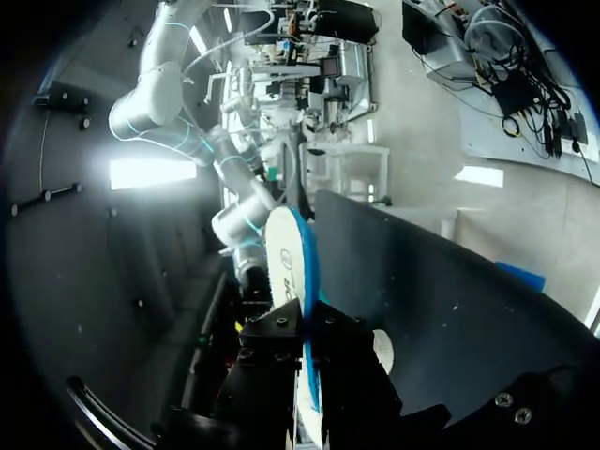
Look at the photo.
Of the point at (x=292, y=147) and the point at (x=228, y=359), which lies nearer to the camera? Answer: The point at (x=292, y=147)
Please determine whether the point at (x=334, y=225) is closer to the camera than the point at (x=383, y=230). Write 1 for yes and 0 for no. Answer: 0
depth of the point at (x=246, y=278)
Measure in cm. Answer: 44.5 centimetres
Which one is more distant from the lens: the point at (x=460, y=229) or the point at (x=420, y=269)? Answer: The point at (x=460, y=229)
